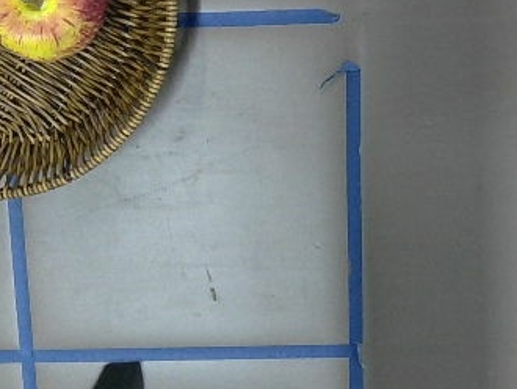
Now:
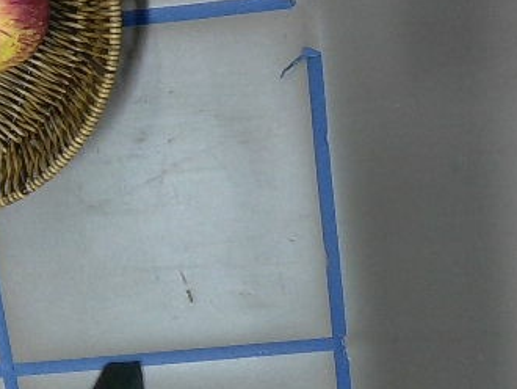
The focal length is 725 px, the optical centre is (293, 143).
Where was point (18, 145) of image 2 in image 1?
[61, 133]
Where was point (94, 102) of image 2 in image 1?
[144, 97]
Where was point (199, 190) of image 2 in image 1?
[232, 191]
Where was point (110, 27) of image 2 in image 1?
[166, 26]
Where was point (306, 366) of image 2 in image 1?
[320, 371]
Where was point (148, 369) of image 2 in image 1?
[164, 365]
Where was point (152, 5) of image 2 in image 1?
[203, 9]
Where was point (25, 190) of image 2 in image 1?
[69, 177]
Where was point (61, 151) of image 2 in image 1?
[107, 142]
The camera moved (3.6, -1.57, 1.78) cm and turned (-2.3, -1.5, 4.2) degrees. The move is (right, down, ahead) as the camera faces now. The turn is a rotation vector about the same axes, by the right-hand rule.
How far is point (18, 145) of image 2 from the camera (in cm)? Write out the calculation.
Match in image 1: (61, 133)
Lens distortion: small
Corrected for the turn = (61, 133) rotated by (2.3, 1.5, -4.2) degrees = (80, 120)
Disparity in x = 80 - 18 = 62 px
Pixels from centre = 80 - 293 = -213 px
Depth = (focal length * move right - pixels from centre * move ahead) / disparity = (725 * 3.6 - (-213) * 1.78) / 62 = (2610 - (-379.14)) / 62 = 2989.14 / 62 = 48.2 cm
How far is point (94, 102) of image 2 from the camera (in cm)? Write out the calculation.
Match in image 1: (144, 97)
Lens distortion: small
Corrected for the turn = (144, 97) rotated by (2.3, 1.5, -4.2) degrees = (159, 78)
Disparity in x = 159 - 94 = 65 px
Pixels from centre = 159 - 293 = -134 px
Depth = (focal length * move right - pixels from centre * move ahead) / disparity = (725 * 3.6 - (-134) * 1.78) / 65 = (2610 - (-238.52)) / 65 = 2848.52 / 65 = 43.8 cm
